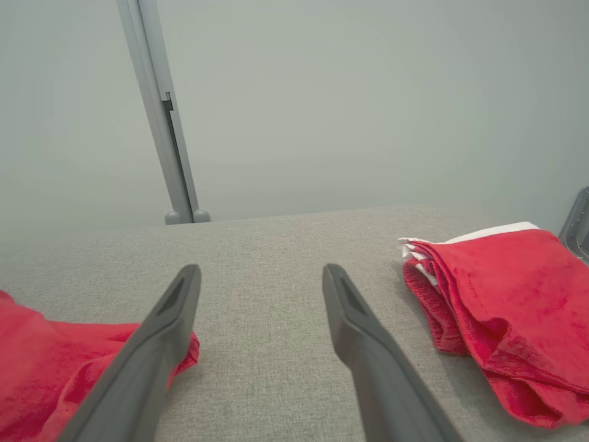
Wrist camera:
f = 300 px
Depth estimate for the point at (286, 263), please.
30.9 cm
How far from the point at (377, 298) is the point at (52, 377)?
24.1 cm
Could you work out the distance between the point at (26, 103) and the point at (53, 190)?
19.7 cm
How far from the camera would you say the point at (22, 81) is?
55.3 cm
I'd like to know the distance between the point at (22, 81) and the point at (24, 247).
41.4 cm
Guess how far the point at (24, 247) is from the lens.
36.3 cm
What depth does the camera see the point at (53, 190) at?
66.3 cm
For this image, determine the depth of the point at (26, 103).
57.2 cm
